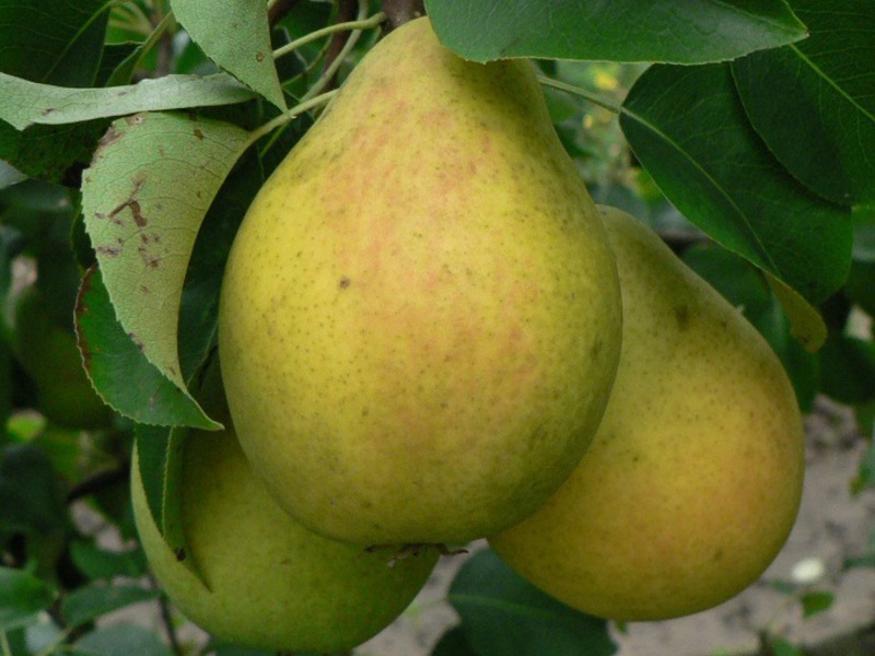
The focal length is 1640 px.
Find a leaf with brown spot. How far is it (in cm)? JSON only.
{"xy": [154, 220], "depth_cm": 31.2}
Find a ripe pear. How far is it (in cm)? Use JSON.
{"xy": [420, 303], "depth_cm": 29.4}
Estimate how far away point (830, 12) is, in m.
0.353
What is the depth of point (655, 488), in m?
0.356
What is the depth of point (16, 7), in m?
0.377
